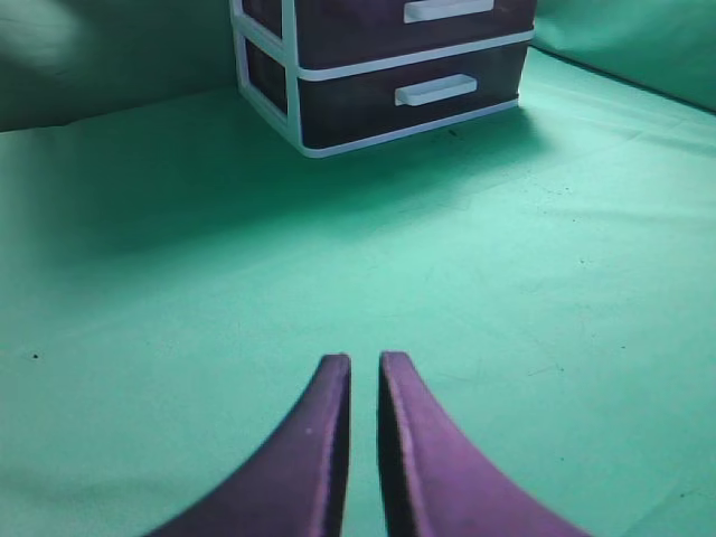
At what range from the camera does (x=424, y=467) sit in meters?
0.075

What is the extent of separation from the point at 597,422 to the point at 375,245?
0.785 ft

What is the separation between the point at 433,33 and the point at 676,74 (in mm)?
403

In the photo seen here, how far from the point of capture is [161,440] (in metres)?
0.358

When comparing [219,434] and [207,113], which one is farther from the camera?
[207,113]

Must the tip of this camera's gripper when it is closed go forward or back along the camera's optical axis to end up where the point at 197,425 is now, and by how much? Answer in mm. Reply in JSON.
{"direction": "forward", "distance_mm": 247}

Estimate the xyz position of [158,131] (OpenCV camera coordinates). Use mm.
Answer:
(-247, -147, 685)

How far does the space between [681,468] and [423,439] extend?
35.3 cm

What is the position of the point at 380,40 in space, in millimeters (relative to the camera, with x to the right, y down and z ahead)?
(26, -231, 608)

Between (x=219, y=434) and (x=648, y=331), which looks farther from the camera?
(x=648, y=331)

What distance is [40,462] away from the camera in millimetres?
343

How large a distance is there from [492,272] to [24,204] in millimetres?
463

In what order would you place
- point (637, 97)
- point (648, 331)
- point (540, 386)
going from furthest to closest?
point (637, 97), point (648, 331), point (540, 386)

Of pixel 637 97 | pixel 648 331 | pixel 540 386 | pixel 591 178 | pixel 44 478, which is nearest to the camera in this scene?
pixel 44 478

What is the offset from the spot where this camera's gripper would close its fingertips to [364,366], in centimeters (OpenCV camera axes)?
(0.3, 5.5, 29.0)

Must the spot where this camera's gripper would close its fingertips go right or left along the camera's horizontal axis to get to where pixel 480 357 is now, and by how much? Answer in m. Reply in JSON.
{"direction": "right", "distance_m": 0.091}

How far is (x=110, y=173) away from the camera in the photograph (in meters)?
0.604

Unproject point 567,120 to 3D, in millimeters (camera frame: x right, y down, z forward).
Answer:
(285, -176, 750)

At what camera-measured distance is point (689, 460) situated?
358mm

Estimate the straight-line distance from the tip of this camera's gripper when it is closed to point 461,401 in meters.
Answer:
0.286

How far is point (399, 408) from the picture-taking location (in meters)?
0.091

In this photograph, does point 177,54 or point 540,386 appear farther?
point 177,54

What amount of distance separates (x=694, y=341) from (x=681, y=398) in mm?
65

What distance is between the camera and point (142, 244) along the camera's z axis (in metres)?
0.513

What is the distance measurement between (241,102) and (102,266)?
14.13 inches

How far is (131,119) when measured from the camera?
70.5 centimetres

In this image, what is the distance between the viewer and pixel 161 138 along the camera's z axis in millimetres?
673
